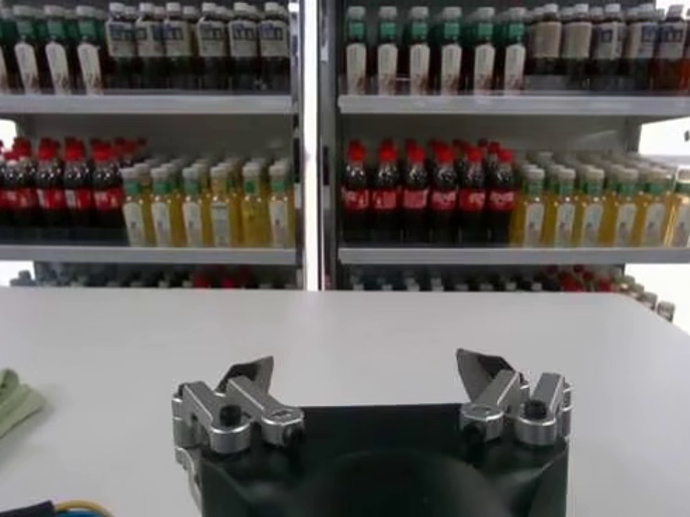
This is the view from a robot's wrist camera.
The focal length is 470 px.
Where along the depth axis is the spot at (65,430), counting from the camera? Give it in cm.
38.4 centimetres

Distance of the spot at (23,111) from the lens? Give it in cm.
110.9 centimetres

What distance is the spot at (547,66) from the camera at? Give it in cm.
106.6 centimetres

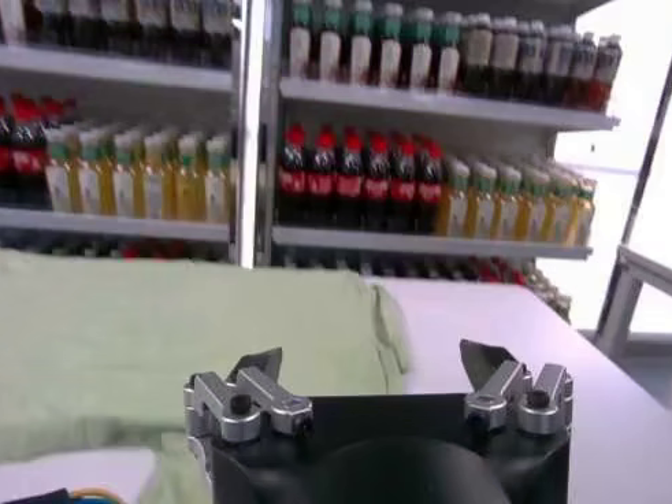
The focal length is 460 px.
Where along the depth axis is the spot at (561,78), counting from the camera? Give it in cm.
82.0 centimetres

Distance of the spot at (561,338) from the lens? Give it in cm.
48.7 centimetres

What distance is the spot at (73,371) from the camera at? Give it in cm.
35.2 centimetres

